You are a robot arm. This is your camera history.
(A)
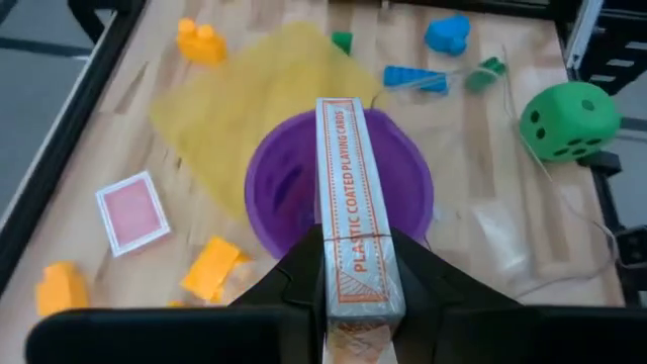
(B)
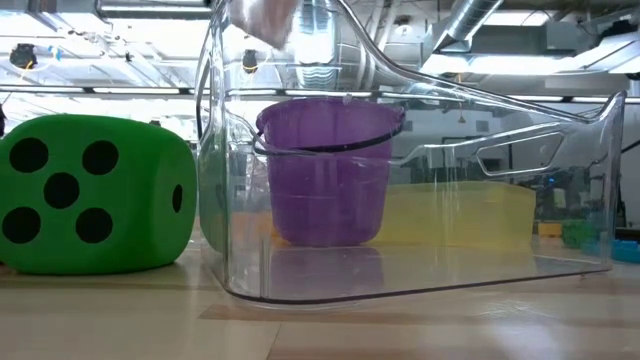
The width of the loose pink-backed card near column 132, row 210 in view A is 2.7in.
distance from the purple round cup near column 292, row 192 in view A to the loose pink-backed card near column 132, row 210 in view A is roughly 7.8in
